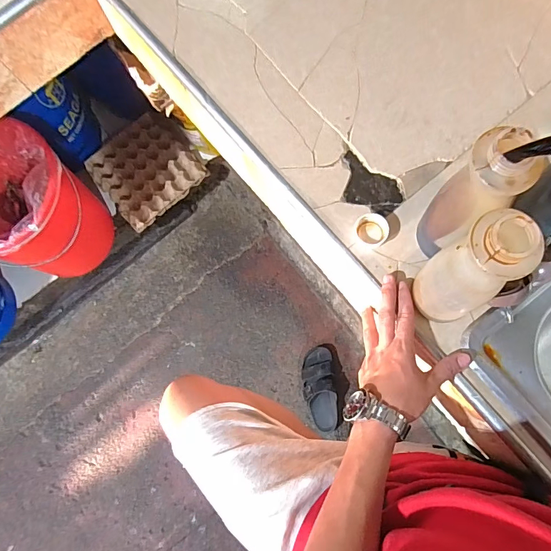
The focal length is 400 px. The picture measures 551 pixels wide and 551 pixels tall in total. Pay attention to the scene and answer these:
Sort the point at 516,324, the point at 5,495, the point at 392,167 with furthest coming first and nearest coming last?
the point at 5,495 > the point at 392,167 > the point at 516,324

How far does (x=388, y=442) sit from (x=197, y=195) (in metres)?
1.19

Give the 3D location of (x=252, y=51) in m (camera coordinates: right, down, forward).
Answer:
(-0.026, -0.297, 0.597)

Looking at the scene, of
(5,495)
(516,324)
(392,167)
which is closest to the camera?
(516,324)

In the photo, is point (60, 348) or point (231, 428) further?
point (60, 348)

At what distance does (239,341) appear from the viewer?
1353 mm

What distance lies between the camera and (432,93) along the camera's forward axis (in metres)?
0.55

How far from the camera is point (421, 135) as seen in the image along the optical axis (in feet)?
1.74

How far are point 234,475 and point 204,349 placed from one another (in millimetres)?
891

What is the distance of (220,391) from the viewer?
0.60 metres

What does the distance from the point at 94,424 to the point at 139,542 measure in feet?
1.34

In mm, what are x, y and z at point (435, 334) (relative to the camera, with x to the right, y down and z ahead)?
(193, 74, 457)

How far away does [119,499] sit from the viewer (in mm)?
1259

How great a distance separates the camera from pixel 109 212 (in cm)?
136.6

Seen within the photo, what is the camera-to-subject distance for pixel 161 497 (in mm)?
1246

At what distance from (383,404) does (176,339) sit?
1.08 metres

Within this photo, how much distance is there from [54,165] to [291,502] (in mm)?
940

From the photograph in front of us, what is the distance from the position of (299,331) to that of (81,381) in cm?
76.2

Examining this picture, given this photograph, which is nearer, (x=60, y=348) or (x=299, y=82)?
(x=299, y=82)

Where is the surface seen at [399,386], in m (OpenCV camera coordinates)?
(0.136, 0.123, 0.411)

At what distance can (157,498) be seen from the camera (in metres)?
1.25

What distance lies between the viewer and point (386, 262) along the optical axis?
1.611ft
